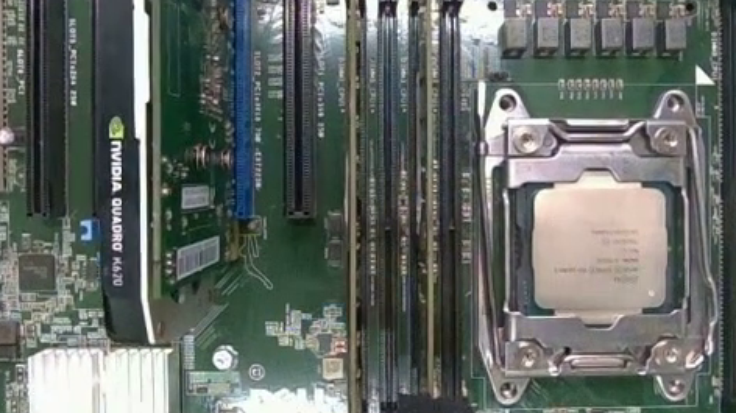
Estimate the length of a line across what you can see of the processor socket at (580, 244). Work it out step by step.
Physical span ≈ 7.6 cm
Endpoints: (477, 244), (708, 244)
Span in the image = 708 - 477 = 231 px
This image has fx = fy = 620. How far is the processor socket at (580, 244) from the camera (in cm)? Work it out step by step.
Distance = focal length × physical span / span in the image = 620 × 7.6 / 231 = 20.4 cm
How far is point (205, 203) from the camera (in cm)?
16.0
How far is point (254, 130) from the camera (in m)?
0.202
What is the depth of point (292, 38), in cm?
19.9
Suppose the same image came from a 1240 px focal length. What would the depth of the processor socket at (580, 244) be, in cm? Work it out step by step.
Distance = focal length × physical span / span in the image = 1240 × 7.6 / 231 = 40.8 cm
